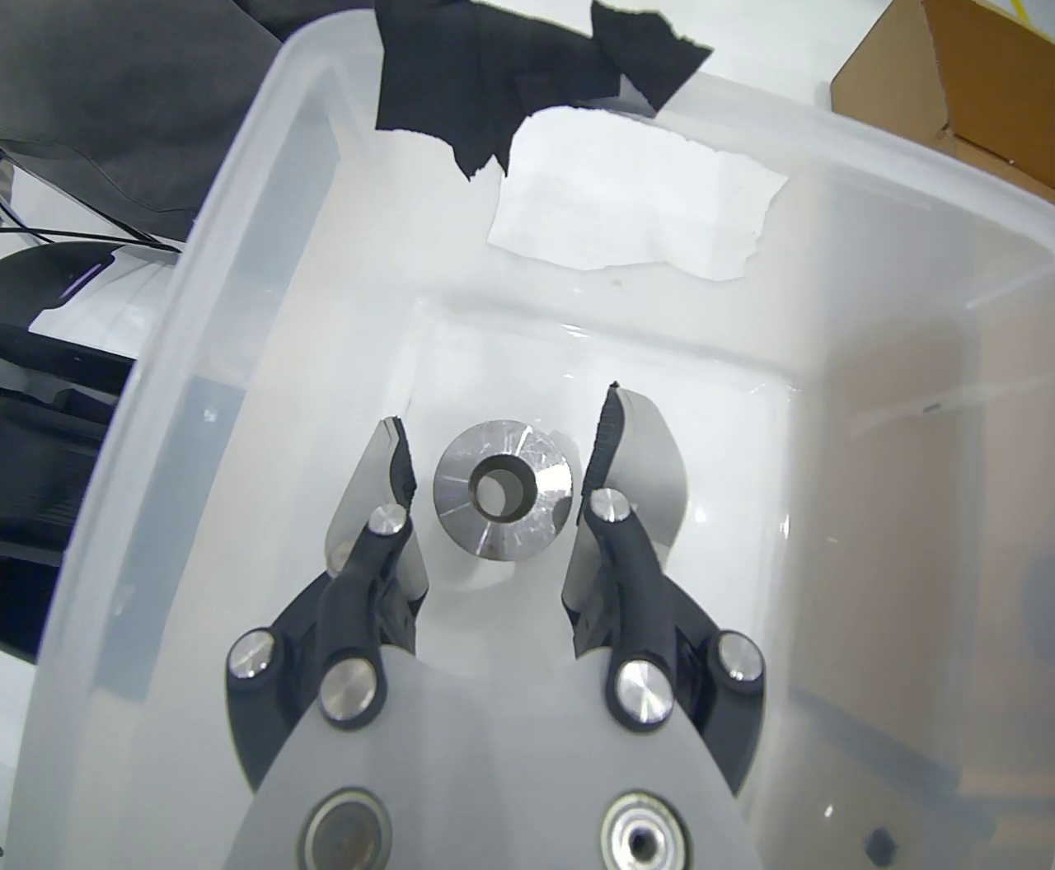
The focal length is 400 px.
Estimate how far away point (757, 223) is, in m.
0.100
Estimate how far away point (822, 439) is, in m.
0.152
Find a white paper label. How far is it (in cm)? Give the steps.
Pixel: (635, 205)
Endpoints: (508, 170), (761, 230)
Size in pixels = √((761 - 508)² + (230 - 170)²) = 260 px
Actual size ≈ 7.0 cm
Depth = focal length · actual size / size in pixels = 400 · 7.0 / 260 = 10.8 cm
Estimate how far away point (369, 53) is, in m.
0.080
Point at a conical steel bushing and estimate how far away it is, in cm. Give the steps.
Pixel: (503, 529)
Endpoints: (490, 560), (515, 421)
Size in pixels = √((515 - 490)² + (560 - 421)²) = 141 px
Actual size ≈ 3.8 cm
Depth = focal length · actual size / size in pixels = 400 · 3.8 / 141 = 10.8 cm
